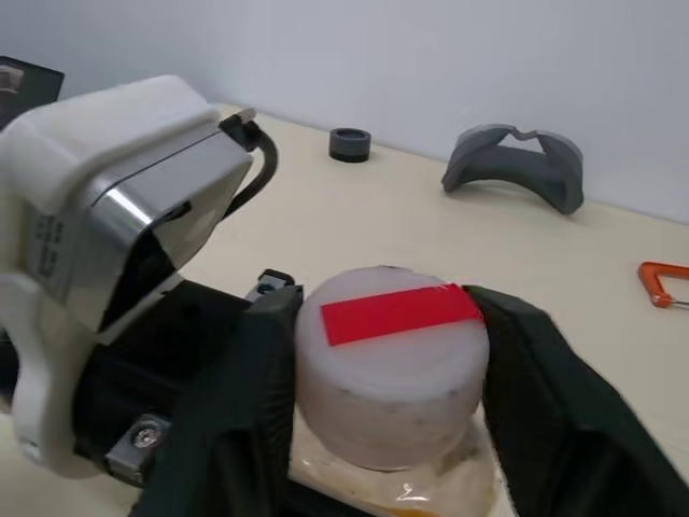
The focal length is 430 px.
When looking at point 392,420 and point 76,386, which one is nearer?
point 392,420

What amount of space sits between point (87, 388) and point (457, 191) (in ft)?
1.804

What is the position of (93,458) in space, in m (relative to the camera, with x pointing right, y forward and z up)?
(-0.072, 0.122, -0.057)

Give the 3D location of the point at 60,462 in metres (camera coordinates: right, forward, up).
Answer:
(-0.081, 0.121, -0.058)

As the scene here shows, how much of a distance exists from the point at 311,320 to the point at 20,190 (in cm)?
6.4

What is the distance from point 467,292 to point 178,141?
0.076 metres

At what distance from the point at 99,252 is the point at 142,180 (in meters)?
0.017

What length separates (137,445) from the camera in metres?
0.110

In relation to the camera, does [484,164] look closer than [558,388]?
No

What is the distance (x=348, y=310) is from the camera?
85mm

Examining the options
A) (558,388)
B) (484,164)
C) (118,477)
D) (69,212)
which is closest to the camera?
(558,388)

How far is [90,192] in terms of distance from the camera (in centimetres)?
8.2

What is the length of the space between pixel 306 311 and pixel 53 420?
8.5 centimetres

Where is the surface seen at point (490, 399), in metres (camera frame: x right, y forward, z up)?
(0.029, 0.081, -0.026)

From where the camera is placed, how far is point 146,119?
0.310 ft

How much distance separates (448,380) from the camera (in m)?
0.075

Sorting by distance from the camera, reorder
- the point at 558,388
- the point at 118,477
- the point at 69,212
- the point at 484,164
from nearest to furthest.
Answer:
the point at 558,388 → the point at 69,212 → the point at 118,477 → the point at 484,164

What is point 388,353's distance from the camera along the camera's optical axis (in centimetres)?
7.8

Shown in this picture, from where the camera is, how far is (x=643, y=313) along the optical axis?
1.280 feet

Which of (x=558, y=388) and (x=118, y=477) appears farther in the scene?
(x=118, y=477)

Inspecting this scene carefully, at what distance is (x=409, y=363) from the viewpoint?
0.251ft

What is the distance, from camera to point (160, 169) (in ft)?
0.303

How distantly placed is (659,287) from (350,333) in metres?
0.462
